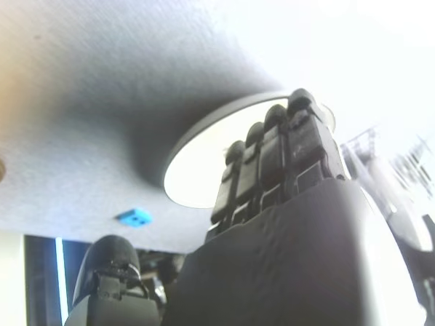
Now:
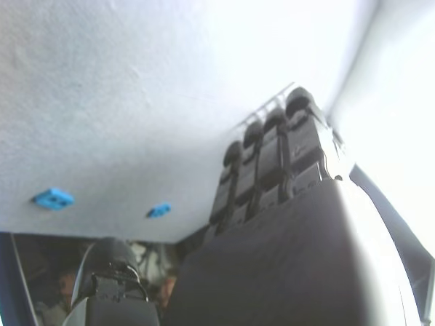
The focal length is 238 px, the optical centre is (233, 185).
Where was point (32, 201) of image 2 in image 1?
[117, 218]
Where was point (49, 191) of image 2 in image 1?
[133, 210]
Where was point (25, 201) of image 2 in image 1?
[110, 217]
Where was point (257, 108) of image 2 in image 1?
[348, 140]
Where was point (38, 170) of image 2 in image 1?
[129, 193]
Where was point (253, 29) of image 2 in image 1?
[372, 60]
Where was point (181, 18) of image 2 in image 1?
[302, 51]
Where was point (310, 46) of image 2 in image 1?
[427, 77]
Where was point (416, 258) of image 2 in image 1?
out of view
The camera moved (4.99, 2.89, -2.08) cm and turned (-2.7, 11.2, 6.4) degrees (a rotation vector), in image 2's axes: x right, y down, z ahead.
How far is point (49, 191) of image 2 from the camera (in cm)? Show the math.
Match in image 1: (133, 210)
Lens distortion: small
Without the rotation = (133, 210) rotated by (2.7, -11.2, -6.4) degrees = (77, 216)
Parallax in x = 77 - 49 = 28 px
Pixels from centre = 77 - 233 = -156 px
Depth = (focal length × move right - pixels from centre × move ahead) / parallax = (238 × 4.99 - (-156) × (-2.08)) / 28 = (1187.62 - 324.48) / 28 = 863.14 / 28 = 30.8 cm
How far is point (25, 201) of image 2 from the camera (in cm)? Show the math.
Match in image 1: (110, 217)
Lens distortion: small
Without the rotation = (110, 217) rotated by (2.7, -11.2, -6.4) degrees = (49, 227)
Parallax in y = 227 - 201 = 26 px
Pixels from centre = 227 - 185 = 42 px
Depth = (focal length × move down - pixels from centre × move ahead) / parallax = (238 × 2.89 - 42 × (-2.08)) / 26 = (687.82 - (-87.36)) / 26 = 775.18 / 26 = 29.8 cm
